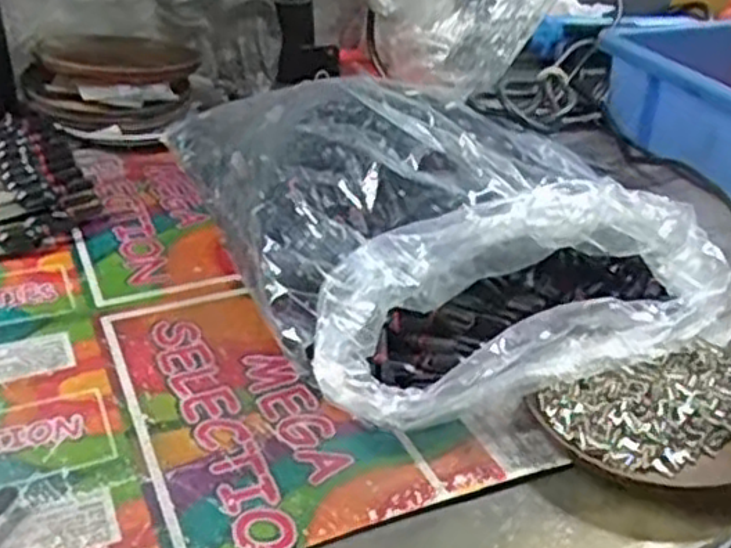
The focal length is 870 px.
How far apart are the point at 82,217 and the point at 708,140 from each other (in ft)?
1.35

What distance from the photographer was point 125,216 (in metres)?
0.54

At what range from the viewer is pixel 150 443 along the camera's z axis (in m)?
0.38

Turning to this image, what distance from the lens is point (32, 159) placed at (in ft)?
1.79

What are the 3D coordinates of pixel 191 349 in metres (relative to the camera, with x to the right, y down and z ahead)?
(-0.085, 0.037, 0.435)

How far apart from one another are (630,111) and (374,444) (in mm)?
385

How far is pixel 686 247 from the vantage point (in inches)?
17.56

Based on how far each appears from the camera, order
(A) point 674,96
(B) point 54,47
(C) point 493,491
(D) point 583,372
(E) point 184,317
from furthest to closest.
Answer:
1. (B) point 54,47
2. (A) point 674,96
3. (E) point 184,317
4. (D) point 583,372
5. (C) point 493,491

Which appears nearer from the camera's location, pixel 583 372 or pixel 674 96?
pixel 583 372

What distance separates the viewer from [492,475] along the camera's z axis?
1.205ft

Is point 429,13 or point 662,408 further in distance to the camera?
point 429,13

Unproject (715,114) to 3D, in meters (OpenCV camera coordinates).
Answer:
(0.235, -0.107, 0.569)

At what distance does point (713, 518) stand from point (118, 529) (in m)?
0.24

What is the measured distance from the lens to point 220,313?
1.510 ft

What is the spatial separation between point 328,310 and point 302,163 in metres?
0.12

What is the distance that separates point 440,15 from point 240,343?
0.36 m

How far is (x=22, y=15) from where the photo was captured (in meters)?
0.66

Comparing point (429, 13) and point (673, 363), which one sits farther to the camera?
point (429, 13)

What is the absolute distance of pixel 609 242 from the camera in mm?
478

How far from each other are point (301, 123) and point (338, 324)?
16.1cm

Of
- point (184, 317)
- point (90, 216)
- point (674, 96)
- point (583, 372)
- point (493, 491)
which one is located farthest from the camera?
point (674, 96)

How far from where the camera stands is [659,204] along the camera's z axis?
457 millimetres

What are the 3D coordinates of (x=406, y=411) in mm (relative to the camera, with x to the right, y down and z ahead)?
(18, 60, 376)
